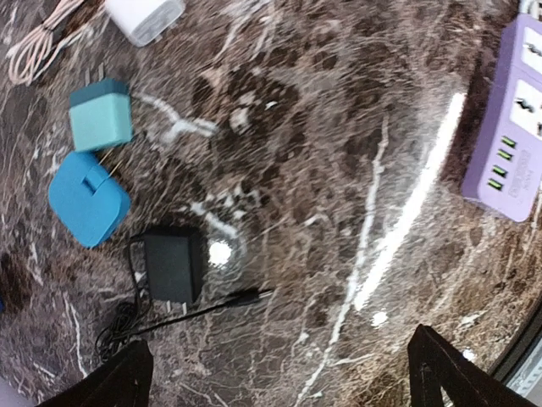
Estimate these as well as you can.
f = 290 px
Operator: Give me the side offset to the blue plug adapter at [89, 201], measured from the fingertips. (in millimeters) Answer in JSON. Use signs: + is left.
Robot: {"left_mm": 132}
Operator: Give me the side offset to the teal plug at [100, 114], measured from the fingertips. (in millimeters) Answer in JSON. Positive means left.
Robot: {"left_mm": 113}
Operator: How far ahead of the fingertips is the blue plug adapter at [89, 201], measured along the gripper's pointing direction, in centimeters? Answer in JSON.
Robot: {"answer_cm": 11.0}
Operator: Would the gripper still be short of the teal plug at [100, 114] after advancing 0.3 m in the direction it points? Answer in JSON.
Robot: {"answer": false}
